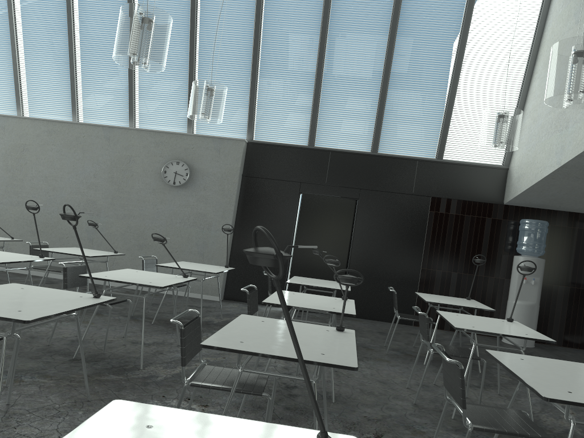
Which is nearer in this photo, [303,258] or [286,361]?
[286,361]

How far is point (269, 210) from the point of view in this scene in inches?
314

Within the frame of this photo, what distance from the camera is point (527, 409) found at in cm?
413

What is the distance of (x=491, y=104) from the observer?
24.3ft

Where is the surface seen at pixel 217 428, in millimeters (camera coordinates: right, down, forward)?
(-200, 561, 1356)

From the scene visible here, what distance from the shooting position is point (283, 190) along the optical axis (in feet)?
26.1

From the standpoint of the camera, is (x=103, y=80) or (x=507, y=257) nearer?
(x=507, y=257)

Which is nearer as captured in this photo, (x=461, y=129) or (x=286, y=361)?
(x=286, y=361)

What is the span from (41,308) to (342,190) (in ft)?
18.9

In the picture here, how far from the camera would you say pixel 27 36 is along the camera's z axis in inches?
321

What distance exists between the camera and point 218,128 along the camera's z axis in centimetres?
811

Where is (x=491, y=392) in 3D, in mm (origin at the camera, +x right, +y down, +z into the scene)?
(1774, 1541, 4488)

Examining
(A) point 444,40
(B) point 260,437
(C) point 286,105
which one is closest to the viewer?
(B) point 260,437

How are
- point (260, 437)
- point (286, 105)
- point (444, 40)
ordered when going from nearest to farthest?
point (260, 437), point (444, 40), point (286, 105)

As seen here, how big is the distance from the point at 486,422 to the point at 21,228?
7863mm

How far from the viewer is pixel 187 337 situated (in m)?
2.54

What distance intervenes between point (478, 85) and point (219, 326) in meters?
4.99

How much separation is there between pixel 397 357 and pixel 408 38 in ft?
15.0

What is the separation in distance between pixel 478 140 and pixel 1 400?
6.82 m

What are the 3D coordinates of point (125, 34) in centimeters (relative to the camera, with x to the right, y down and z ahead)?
(-114, -127, 347)

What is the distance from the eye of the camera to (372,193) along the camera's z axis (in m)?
7.81

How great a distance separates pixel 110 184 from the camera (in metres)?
8.05

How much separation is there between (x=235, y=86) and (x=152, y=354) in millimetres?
4779
